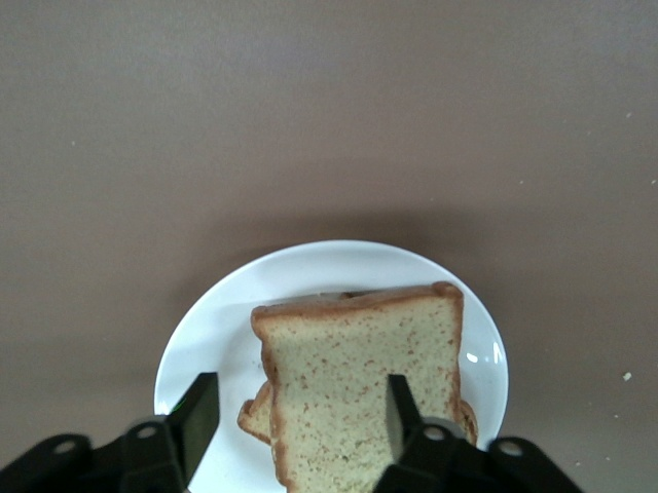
Fingertips to the round white plate @ column 309, row 258: how far? No need to be exact.
81 millimetres
